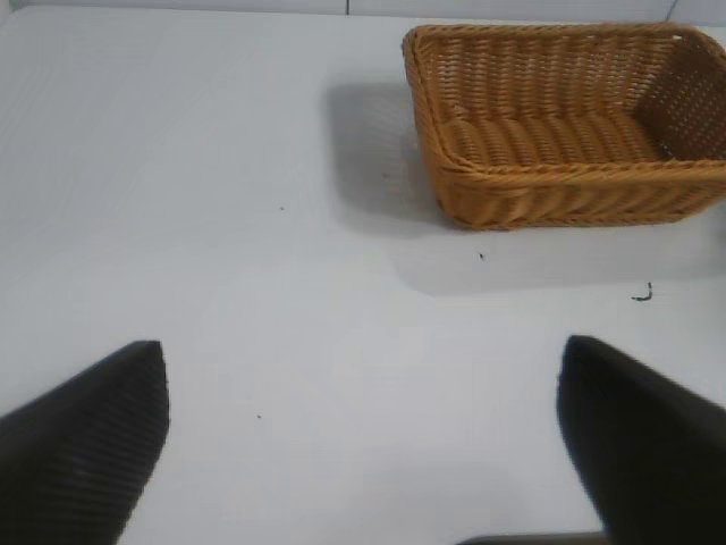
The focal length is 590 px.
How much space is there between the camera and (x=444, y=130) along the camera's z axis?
0.491 meters

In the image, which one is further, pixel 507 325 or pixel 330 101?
pixel 330 101

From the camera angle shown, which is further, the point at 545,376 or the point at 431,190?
the point at 431,190

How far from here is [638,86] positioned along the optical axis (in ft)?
1.698

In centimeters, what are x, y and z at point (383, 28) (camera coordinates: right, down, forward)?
(1.4, -23.7, 61.1)

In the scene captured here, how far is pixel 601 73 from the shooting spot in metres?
0.508

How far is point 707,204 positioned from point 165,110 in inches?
17.20

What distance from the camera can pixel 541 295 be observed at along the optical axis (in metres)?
0.412

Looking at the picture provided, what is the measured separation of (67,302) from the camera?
1.228 feet

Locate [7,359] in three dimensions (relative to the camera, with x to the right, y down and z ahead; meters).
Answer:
(-0.214, 0.060, 0.349)

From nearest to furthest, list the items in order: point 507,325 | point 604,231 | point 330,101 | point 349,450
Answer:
point 349,450 < point 507,325 < point 604,231 < point 330,101

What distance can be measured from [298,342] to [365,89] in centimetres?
27.4

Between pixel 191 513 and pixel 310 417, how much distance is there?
0.080 m

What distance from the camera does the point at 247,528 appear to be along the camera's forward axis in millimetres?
307

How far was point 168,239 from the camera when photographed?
1.353 ft

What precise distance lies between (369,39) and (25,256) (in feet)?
1.240

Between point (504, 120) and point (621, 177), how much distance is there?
15.9 cm

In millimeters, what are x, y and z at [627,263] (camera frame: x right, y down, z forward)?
(191, 5, 437)

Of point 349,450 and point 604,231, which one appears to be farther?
point 604,231

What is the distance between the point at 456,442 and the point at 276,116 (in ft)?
1.022

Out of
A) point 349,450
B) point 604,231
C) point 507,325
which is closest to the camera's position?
point 349,450

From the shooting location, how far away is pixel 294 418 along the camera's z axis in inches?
13.53

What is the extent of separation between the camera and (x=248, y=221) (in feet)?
1.409
